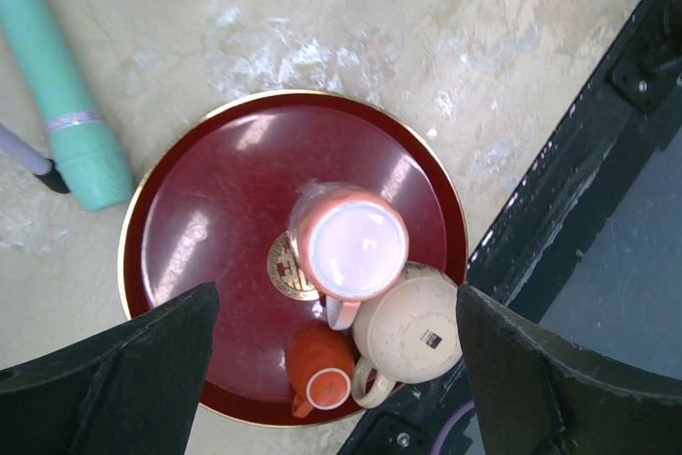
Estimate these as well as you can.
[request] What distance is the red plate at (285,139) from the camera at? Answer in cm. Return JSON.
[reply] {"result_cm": 36.4}
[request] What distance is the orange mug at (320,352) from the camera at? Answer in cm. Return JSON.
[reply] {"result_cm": 36.3}
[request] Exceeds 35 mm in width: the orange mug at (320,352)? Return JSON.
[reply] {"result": true}
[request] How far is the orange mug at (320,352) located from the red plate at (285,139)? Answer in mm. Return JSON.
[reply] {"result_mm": 187}
